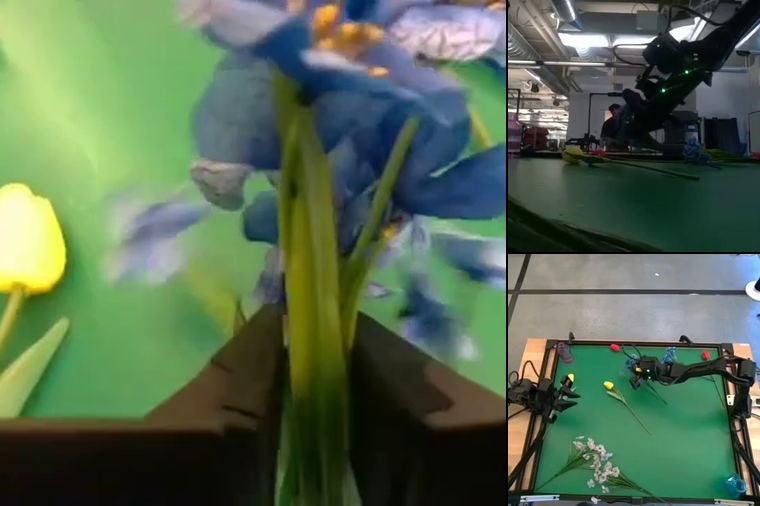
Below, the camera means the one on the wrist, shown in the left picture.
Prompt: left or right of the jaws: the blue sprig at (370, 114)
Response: Right.

